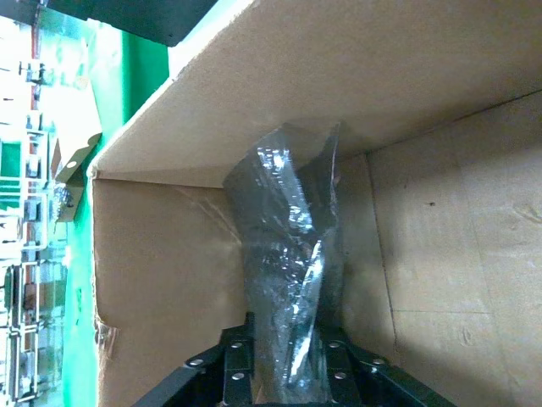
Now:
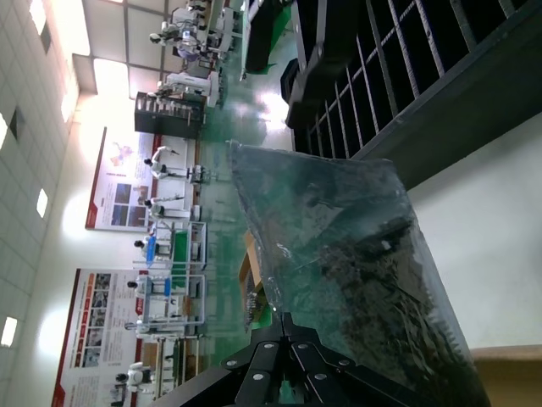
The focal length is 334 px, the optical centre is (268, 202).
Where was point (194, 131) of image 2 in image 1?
[29, 14]
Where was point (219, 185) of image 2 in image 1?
[64, 87]
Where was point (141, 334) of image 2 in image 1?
out of view
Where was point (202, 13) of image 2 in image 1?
out of view
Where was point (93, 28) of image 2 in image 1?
out of view
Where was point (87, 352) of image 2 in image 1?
out of view
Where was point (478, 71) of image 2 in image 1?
out of view
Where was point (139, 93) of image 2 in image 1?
out of view
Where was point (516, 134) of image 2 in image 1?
out of view
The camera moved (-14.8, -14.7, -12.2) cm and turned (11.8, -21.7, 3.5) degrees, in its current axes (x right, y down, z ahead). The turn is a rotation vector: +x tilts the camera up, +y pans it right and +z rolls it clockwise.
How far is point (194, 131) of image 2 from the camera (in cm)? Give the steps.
Match in image 1: (29, 14)
Lens distortion: small
Corrected for the turn = (29, 14) rotated by (-11.8, 21.7, -3.5) degrees = (189, 126)
Disparity in x = 189 - 194 = -5 px, too small to triangulate
Estimated depth: about 817.5 cm
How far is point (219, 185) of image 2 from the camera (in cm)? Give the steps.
Match in image 1: (64, 87)
Lens distortion: small
Corrected for the turn = (64, 87) rotated by (-11.8, 21.7, -3.5) degrees = (212, 177)
Disparity in y = 177 - 185 = -8 px, too small to triangulate
Estimated depth: about 603.3 cm
